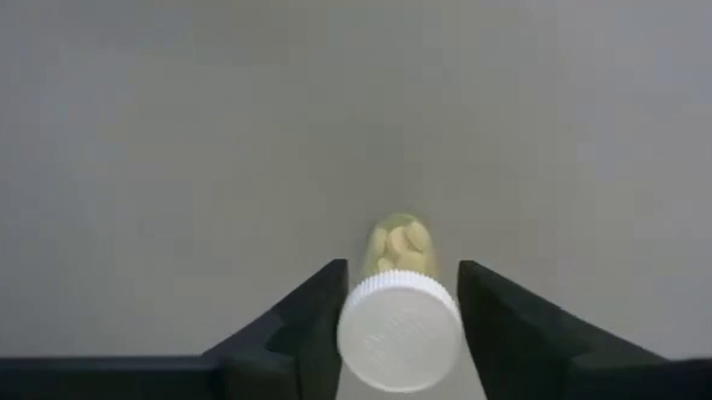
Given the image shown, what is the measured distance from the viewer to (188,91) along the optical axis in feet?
0.453

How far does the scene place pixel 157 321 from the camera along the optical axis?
161 mm

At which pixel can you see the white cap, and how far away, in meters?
(348, 337), 0.080 meters

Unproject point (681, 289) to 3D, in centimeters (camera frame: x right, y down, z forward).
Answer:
(10.3, 2.8, 11.8)

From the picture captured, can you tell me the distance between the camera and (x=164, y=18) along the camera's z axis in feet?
0.439

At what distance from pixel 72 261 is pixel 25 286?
0.028 metres

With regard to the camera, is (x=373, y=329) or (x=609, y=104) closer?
(x=373, y=329)

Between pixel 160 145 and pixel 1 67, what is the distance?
67 millimetres

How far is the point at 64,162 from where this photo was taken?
154mm

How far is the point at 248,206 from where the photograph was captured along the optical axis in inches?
5.66

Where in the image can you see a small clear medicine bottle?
(399, 243)

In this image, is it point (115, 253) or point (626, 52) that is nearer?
point (626, 52)

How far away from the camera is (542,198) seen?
0.121m

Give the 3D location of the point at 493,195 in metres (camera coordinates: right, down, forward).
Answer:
(0.044, -0.001, 0.124)

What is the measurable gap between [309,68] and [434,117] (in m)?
0.043

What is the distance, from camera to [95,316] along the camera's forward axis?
0.546 ft

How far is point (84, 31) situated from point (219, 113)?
0.188 ft

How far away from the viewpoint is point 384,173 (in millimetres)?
130

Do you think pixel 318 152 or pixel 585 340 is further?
pixel 318 152
